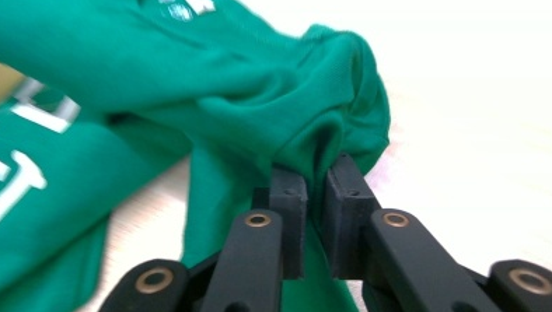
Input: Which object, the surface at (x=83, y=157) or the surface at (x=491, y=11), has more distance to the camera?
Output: That would be the surface at (x=491, y=11).
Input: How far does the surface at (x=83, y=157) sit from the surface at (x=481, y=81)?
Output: About 18.4 centimetres, straight-line.
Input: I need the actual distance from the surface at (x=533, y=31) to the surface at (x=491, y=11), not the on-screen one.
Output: Roughly 2.4 centimetres in a straight line.
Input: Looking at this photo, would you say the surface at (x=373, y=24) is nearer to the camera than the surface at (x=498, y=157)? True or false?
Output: false
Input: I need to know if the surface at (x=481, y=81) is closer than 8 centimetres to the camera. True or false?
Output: false
